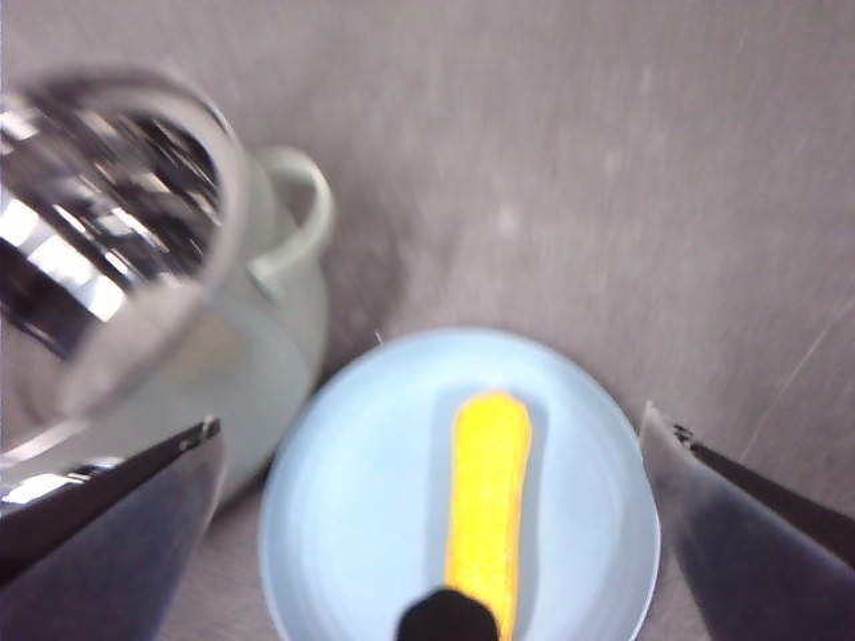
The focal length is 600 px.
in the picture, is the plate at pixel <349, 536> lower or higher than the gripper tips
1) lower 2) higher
1
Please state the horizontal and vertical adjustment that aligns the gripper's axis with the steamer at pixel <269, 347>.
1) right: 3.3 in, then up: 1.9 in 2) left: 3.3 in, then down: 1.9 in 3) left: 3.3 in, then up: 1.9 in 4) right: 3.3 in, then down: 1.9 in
2
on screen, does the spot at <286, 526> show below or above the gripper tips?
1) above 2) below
2
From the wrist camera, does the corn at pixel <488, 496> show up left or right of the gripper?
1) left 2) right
2
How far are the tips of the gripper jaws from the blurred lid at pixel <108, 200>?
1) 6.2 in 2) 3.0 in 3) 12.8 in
3
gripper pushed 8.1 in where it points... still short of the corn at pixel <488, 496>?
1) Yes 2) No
2
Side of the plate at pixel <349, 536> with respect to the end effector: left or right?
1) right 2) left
2
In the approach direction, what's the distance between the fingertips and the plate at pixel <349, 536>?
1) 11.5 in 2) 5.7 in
2
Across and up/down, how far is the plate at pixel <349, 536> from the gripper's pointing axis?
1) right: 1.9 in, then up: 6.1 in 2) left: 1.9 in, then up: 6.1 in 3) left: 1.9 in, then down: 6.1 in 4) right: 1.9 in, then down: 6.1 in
3
